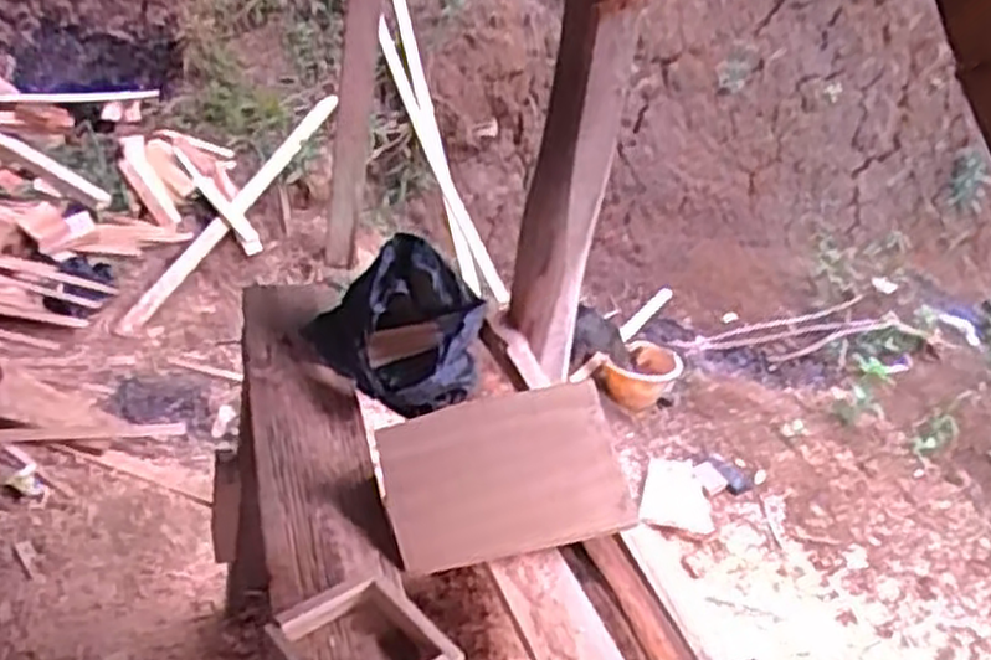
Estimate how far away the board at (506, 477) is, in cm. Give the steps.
Opposite edges: (384, 504), (617, 452)
Real size ~ 29.7 cm
Size in pixels = sqrt((617 - 384)**2 + (504 - 452)**2) = 239 px
Focal length ~ 990 px
Depth = focal length * real size / size in pixels = 990 * 29.7 / 239 = 123.0 cm
